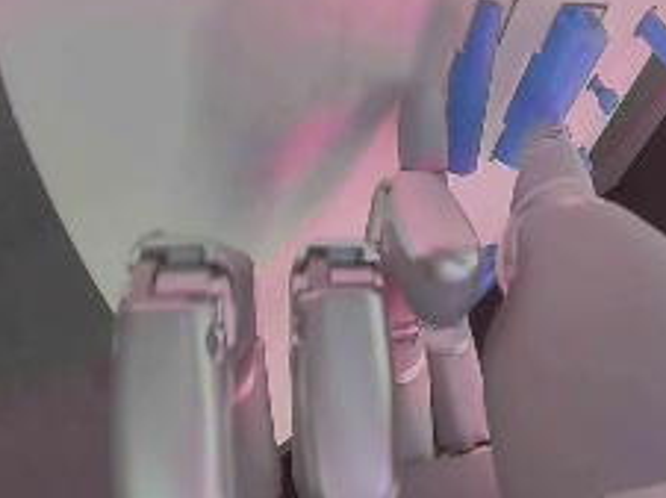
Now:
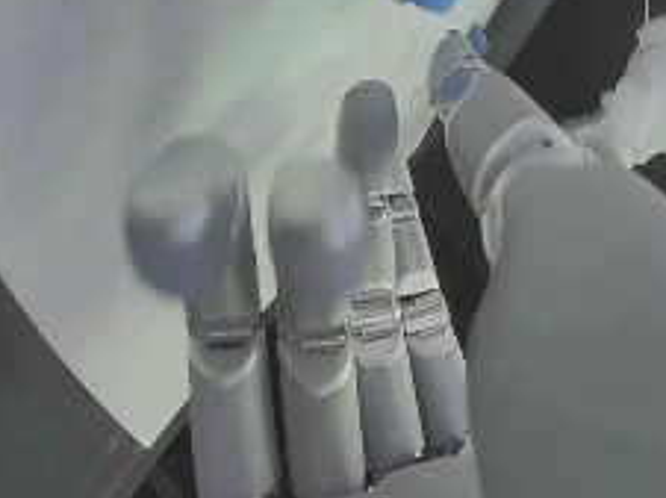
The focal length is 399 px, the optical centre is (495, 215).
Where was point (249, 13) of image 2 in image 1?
[351, 173]
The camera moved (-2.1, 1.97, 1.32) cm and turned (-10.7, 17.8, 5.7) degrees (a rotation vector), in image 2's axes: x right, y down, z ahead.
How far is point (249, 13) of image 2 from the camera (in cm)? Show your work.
Match in image 1: (351, 173)
Lens distortion: too large to triangulate
Depth ≈ 10.1 cm
